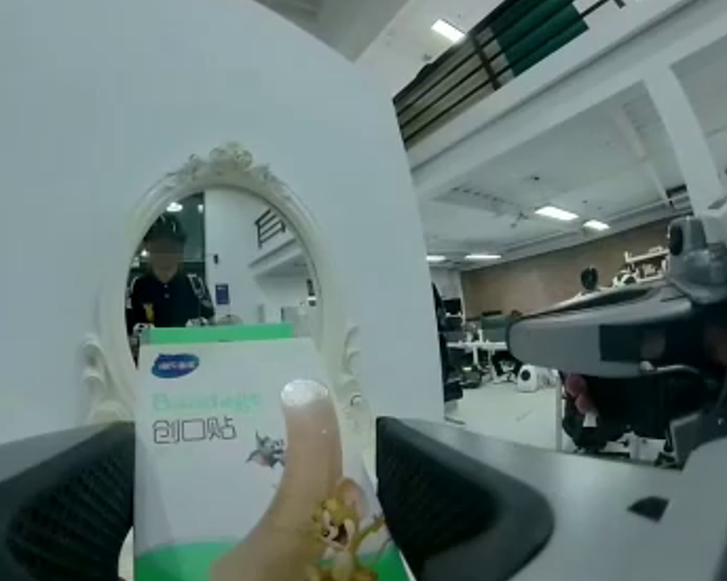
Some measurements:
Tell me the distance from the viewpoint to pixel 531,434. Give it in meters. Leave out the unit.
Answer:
3.373
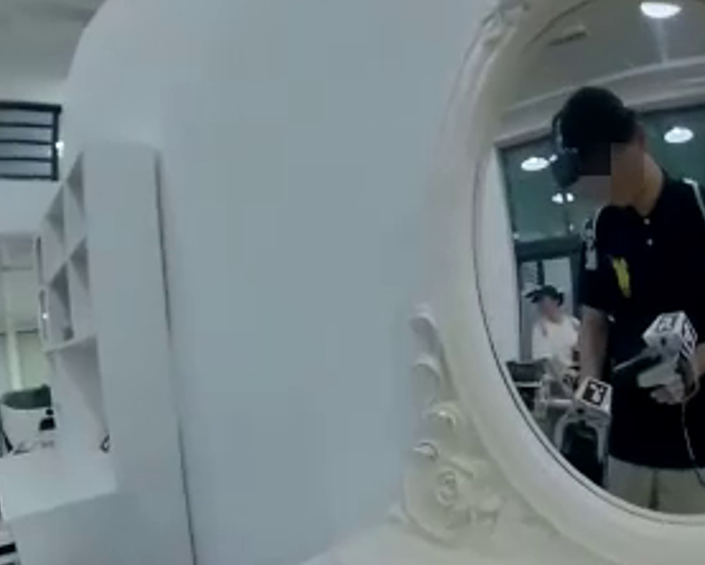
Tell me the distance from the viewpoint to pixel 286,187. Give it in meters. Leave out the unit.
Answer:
0.821
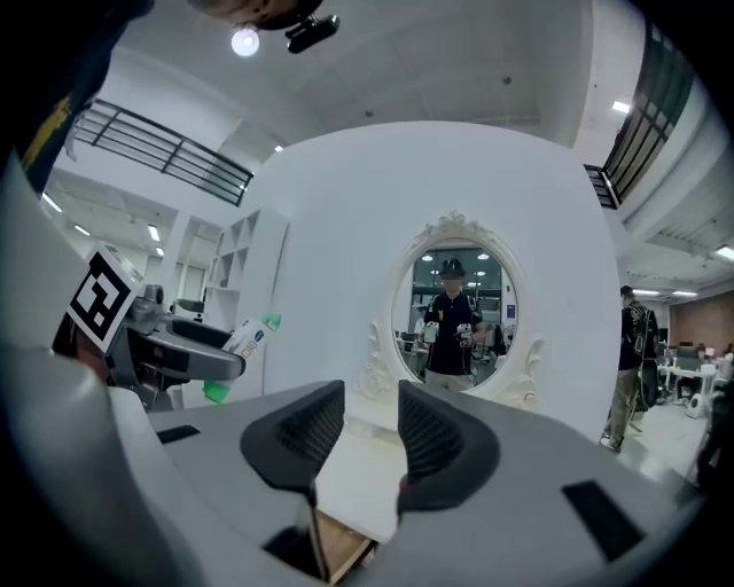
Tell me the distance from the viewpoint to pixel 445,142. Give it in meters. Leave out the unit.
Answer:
0.732
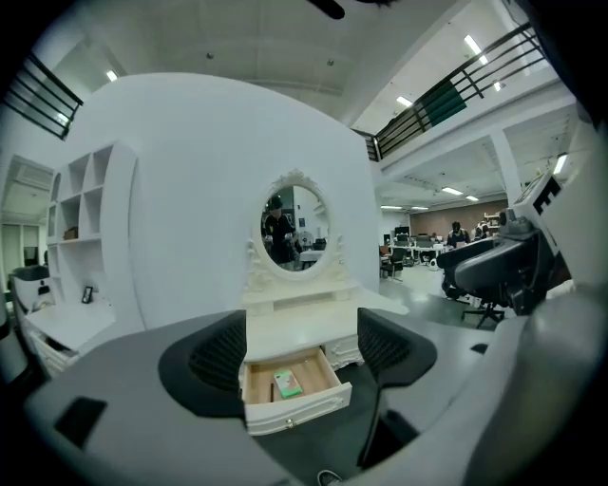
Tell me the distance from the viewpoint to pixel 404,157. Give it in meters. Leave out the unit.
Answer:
2.430
